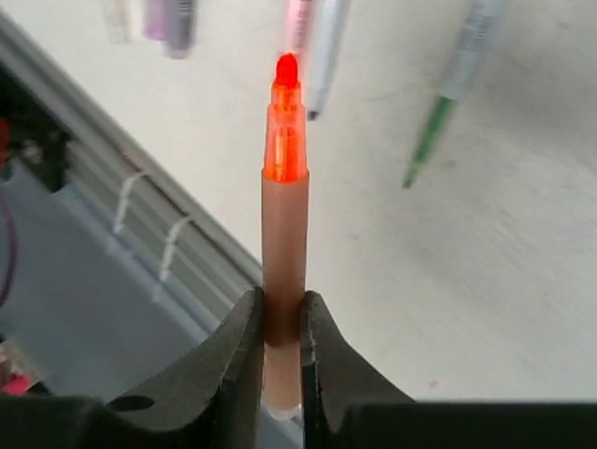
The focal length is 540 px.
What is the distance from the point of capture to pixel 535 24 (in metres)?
0.171

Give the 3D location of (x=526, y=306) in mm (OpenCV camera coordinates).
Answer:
(94, 34, 220)

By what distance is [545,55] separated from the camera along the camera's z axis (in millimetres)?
173

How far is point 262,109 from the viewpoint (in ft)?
0.852

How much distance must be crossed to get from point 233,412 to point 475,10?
0.493 ft

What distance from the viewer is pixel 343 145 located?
24.0cm

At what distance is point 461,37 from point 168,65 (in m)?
0.160

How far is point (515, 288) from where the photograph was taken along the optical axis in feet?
0.719

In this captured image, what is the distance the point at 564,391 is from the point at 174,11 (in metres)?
0.244

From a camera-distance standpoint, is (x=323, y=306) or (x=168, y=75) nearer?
(x=323, y=306)

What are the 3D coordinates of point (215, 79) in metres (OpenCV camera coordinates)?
(-0.041, -0.071, 0.269)

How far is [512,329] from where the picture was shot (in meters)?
0.230

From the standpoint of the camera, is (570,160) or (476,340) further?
(476,340)

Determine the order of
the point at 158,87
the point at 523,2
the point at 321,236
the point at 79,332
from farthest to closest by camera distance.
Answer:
the point at 79,332 > the point at 158,87 > the point at 321,236 > the point at 523,2

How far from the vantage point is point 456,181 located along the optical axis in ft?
0.701

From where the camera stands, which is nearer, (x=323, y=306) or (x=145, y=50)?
(x=323, y=306)

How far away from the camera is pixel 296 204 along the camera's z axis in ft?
0.408

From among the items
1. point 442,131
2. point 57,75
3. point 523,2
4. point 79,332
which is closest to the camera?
point 523,2

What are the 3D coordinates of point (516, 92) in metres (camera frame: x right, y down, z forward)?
(0.075, -0.045, 0.184)

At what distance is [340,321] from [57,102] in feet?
0.813

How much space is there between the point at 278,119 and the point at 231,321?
0.148 feet

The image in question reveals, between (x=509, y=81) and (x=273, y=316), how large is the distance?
0.116 m

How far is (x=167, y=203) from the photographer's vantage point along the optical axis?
0.358 meters
